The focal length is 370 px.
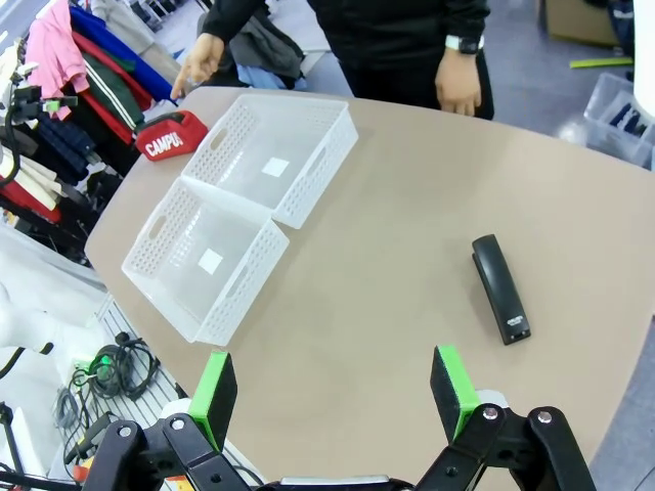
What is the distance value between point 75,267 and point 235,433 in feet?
7.00

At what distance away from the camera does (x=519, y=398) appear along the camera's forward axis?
0.34m

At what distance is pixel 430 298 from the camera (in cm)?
43.7

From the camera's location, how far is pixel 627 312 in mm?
316

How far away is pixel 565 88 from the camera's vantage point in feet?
4.83

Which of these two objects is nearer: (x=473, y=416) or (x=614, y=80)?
(x=473, y=416)

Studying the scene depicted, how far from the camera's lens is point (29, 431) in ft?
3.74

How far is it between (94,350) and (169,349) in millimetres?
472

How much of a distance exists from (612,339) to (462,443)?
0.36 meters

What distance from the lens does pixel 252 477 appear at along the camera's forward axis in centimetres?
56.1

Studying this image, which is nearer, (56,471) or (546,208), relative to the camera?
(546,208)

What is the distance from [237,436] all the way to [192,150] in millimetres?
657

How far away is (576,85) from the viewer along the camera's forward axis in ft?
4.75

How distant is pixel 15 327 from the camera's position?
0.65 m

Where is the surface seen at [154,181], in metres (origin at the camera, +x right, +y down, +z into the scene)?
(-0.447, -0.185, 0.874)

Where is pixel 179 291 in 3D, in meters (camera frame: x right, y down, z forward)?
(-0.272, 0.069, 0.643)

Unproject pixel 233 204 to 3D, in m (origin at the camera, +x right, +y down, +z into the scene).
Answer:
(-0.154, -0.081, 0.592)

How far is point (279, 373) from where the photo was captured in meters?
0.48

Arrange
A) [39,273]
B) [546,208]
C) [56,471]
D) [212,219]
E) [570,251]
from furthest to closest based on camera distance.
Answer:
[39,273] > [56,471] > [212,219] > [546,208] > [570,251]

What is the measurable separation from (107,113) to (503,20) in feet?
7.85

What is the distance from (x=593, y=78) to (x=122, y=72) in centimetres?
246.8

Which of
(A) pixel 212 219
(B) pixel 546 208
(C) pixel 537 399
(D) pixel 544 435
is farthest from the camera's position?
(A) pixel 212 219

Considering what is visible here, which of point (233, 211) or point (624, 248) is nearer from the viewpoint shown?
point (624, 248)
